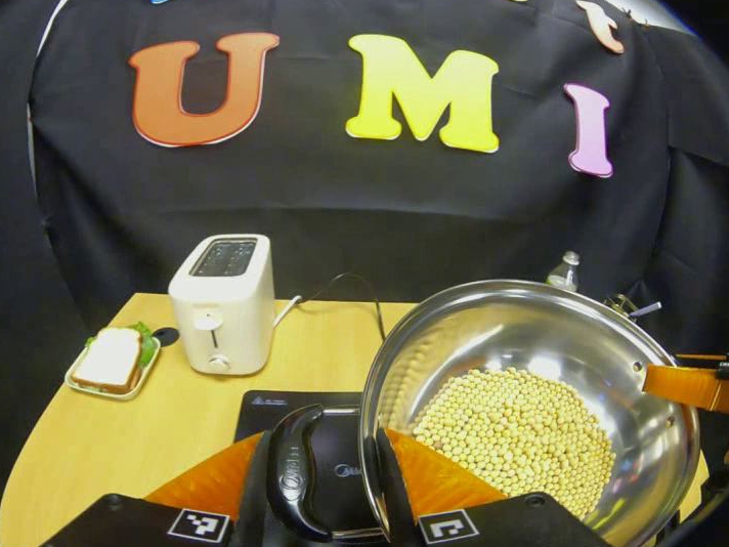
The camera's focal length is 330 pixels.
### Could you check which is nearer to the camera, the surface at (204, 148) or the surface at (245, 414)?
The surface at (245, 414).

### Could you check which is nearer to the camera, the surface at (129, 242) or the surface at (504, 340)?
The surface at (504, 340).

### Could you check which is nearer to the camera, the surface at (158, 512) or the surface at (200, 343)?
The surface at (158, 512).

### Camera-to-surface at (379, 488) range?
Roughly 0.101 metres.

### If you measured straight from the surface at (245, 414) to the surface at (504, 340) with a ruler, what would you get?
Roughly 0.283 metres.

